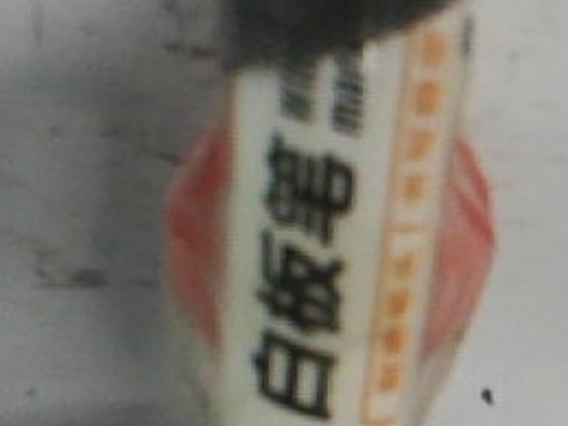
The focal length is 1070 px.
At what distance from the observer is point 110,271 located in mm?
116

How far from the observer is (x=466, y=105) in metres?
0.102

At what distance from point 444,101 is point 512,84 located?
29 mm

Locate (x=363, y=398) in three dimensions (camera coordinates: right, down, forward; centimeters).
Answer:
(0.6, 1.4, 8.2)

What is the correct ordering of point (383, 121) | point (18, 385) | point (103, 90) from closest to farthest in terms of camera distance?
point (383, 121)
point (103, 90)
point (18, 385)

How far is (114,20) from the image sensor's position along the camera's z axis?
0.097 metres

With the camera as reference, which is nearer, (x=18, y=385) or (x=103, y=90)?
(x=103, y=90)

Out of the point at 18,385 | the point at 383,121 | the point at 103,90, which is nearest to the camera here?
the point at 383,121

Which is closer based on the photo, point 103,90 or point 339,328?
point 339,328

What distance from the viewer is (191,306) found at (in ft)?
0.294

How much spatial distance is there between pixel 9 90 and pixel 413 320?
4.6 cm

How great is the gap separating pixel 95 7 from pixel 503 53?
0.037 meters

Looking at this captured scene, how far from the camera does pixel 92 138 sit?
0.345 feet

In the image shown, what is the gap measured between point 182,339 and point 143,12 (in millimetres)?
29

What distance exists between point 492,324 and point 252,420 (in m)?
0.044

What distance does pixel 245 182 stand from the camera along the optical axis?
7.6cm

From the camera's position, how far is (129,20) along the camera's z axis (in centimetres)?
9.7

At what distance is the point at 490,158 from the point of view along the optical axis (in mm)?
105

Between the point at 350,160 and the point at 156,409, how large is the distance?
67mm

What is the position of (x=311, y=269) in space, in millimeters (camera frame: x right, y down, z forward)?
(2, 4, 77)

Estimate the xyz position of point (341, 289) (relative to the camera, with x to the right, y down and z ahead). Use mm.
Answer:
(4, 6, 77)

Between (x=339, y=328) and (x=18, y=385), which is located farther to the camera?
(x=18, y=385)

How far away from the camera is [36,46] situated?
9.9 centimetres
